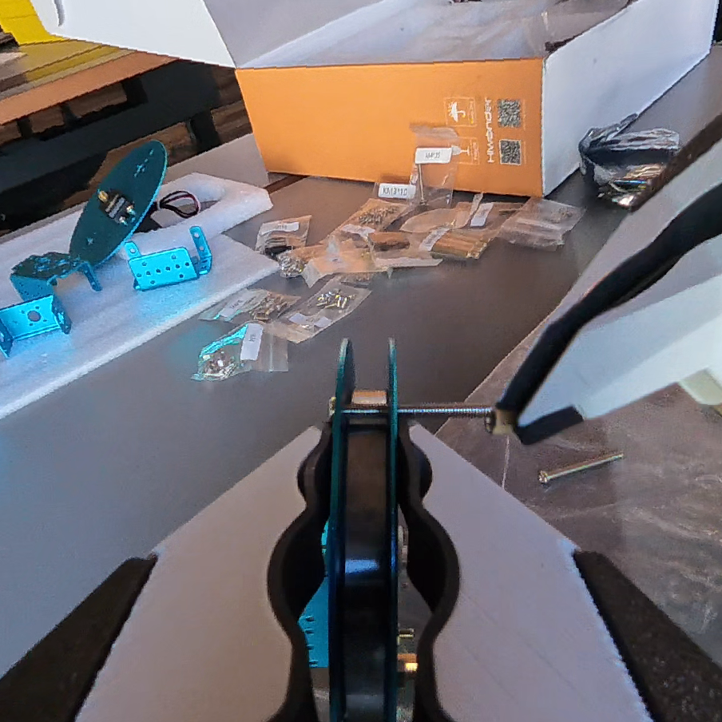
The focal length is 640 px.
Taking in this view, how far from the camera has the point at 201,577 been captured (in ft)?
0.28

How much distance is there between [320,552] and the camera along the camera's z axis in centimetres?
10.4

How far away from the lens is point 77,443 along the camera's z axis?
14.08 inches

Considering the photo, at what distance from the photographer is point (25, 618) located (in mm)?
262

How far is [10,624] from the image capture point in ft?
0.85

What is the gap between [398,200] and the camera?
53.2cm

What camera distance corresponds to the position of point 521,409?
15.5 cm

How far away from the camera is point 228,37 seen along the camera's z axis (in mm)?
683

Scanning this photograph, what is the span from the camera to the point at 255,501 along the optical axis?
0.338ft
